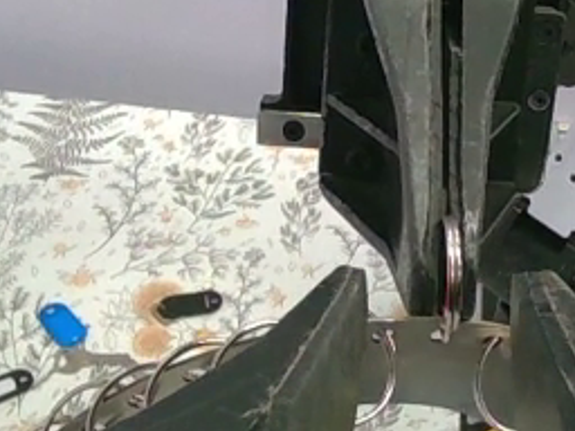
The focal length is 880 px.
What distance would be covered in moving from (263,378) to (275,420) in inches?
0.45

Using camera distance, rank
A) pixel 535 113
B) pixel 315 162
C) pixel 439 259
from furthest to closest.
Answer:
1. pixel 315 162
2. pixel 535 113
3. pixel 439 259

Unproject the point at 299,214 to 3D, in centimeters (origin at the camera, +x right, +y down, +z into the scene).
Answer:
(1.4, -0.2, 79.5)

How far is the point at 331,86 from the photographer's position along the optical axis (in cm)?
21.7

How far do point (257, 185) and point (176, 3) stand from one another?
20.3cm

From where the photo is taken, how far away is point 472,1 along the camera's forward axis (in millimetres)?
183

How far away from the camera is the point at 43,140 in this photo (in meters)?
0.87

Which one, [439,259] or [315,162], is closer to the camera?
[439,259]

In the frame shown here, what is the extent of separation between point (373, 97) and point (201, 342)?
1.623 feet

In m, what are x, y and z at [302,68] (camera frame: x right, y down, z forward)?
(0.005, -0.040, 0.239)

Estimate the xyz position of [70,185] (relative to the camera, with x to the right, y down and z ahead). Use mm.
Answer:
(-187, -28, 823)

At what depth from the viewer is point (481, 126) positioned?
0.563 ft

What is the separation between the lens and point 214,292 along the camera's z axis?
72.4cm

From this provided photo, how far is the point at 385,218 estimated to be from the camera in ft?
0.65

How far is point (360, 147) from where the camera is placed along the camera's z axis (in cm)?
21.8

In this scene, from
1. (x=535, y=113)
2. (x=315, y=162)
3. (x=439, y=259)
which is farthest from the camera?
(x=315, y=162)

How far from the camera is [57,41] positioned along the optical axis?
931 millimetres

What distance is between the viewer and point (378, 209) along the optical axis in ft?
0.67

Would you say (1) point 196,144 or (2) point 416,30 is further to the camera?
(1) point 196,144

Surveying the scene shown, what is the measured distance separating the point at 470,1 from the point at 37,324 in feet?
1.91

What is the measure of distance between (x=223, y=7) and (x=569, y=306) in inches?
31.06
